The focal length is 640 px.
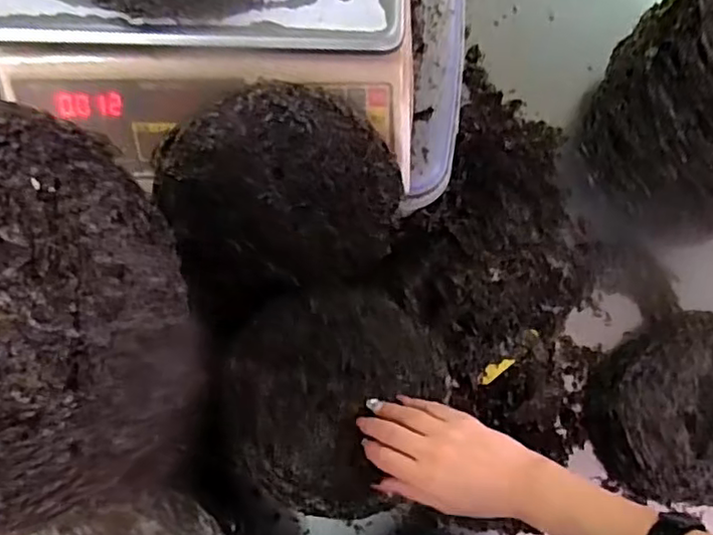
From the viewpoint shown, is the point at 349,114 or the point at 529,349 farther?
the point at 529,349

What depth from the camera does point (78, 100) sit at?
55.3cm

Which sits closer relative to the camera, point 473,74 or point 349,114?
point 349,114

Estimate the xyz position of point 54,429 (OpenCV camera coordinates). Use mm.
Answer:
(-145, 81, 317)

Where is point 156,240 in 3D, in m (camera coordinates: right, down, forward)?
(-0.109, -0.012, 0.375)

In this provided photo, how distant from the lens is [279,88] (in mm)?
506

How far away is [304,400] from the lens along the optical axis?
1.891 ft

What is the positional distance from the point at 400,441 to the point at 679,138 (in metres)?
0.36

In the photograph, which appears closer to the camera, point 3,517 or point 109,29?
point 3,517

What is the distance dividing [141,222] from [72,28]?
0.23 meters

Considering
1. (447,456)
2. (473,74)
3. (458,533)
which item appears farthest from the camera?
(473,74)

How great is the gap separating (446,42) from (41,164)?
1.400 feet

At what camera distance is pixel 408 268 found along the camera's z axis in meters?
0.70

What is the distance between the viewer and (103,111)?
1.823ft

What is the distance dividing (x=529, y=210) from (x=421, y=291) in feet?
0.54

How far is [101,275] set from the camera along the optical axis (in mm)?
343

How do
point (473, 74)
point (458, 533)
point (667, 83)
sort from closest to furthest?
point (667, 83)
point (458, 533)
point (473, 74)

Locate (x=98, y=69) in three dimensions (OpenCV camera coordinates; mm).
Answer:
(-194, -145, 539)

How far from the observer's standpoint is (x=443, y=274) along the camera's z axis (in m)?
0.73

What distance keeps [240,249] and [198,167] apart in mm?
89

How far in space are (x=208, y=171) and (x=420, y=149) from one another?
0.20 metres

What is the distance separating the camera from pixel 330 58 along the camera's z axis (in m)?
0.53

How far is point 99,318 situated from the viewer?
1.116 feet
